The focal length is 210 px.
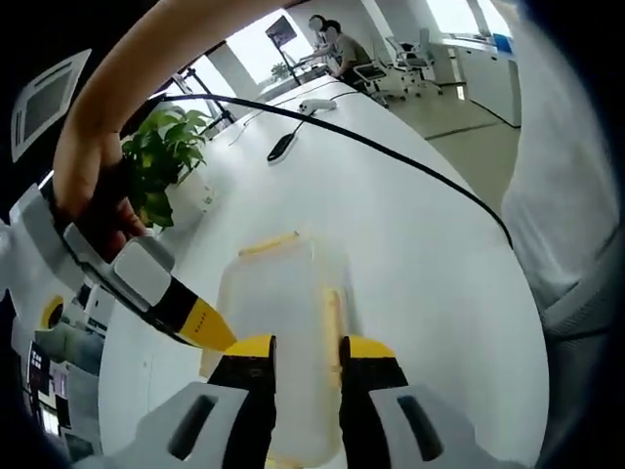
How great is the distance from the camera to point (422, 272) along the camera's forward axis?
17.4cm

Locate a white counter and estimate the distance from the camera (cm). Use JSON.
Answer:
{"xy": [410, 244], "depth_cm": 19.5}

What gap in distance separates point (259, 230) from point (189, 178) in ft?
0.759

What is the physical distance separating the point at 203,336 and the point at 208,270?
26.4cm

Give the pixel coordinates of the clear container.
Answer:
(282, 292)

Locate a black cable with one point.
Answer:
(391, 151)

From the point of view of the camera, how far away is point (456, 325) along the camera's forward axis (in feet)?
0.428

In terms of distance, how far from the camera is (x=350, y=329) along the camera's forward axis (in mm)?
177

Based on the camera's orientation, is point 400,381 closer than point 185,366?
Yes

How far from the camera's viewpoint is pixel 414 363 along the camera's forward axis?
0.131 meters

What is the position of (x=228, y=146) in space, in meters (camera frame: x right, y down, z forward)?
(-0.393, -0.469, 0.872)

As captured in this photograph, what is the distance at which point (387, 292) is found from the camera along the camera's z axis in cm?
18.0

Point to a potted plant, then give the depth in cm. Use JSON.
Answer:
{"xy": [161, 156], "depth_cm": 33.4}

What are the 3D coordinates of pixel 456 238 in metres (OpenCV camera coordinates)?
(0.151, -0.004, 0.172)

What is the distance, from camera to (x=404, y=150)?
28.2 centimetres

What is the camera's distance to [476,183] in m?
1.029

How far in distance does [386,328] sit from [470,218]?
149 mm

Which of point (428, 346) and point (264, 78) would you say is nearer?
point (428, 346)

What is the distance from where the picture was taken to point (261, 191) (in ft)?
1.321

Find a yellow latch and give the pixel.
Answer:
[270,243]

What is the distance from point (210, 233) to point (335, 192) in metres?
0.280

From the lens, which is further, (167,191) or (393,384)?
(167,191)
